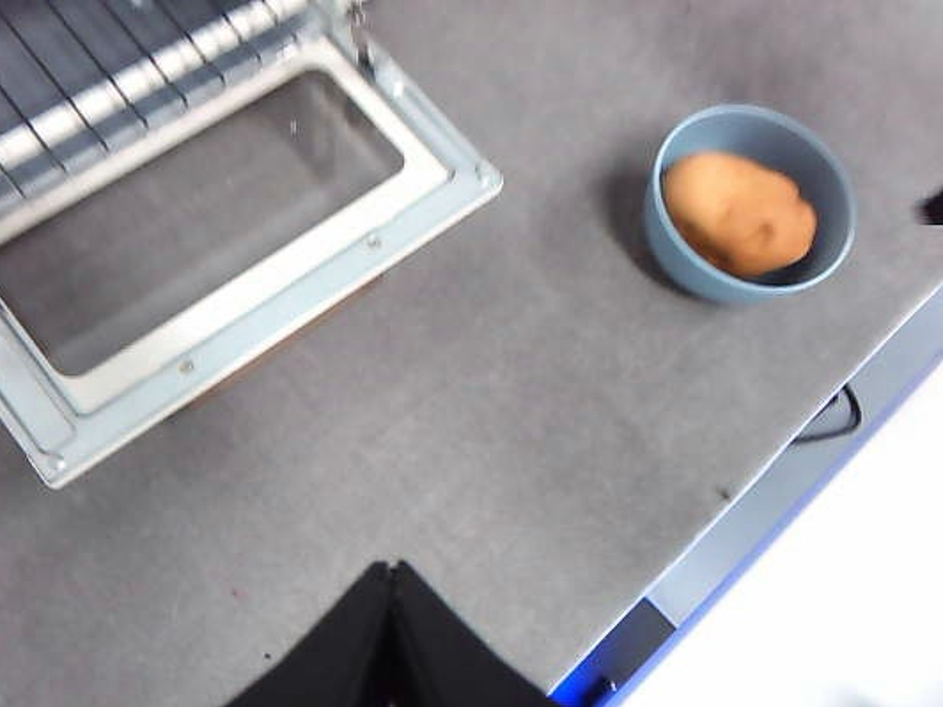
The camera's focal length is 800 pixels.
From the fingertips, the distance to the bowl at (695,268) comes to 38.8 cm.
